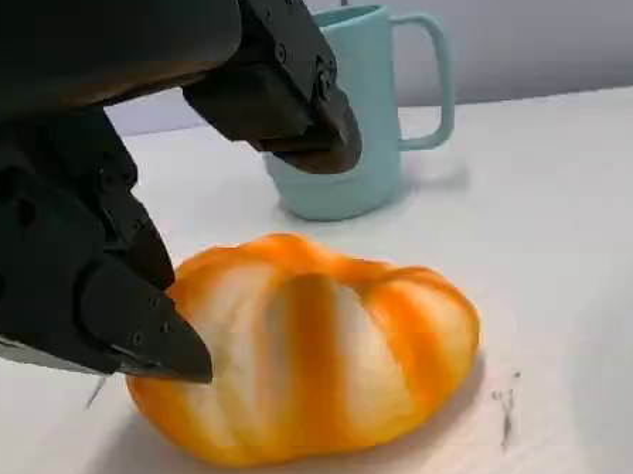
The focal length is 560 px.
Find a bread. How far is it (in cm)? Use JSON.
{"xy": [310, 345], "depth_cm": 13.9}
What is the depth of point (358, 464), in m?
0.15
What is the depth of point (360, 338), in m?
0.14
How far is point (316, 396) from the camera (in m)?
0.14
